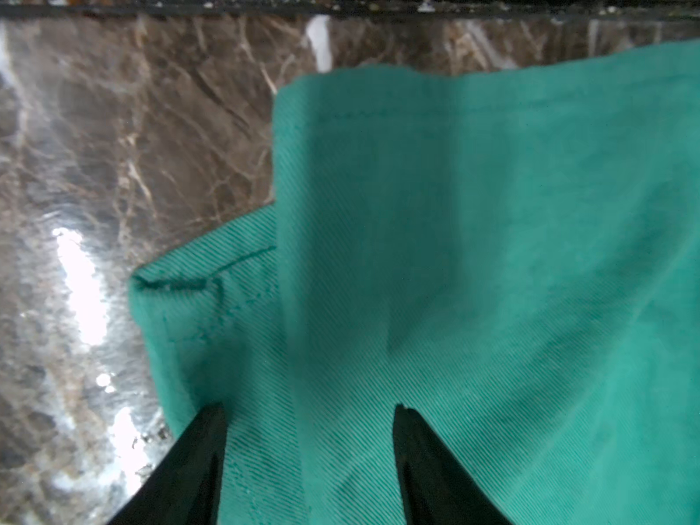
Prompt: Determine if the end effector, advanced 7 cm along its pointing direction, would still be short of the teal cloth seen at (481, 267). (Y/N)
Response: N

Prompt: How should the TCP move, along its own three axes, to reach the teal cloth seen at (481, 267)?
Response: 65 mm to the right, then 32 mm up, then 40 mm forward

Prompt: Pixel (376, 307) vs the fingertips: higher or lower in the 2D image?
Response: higher

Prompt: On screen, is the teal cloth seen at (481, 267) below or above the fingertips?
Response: above

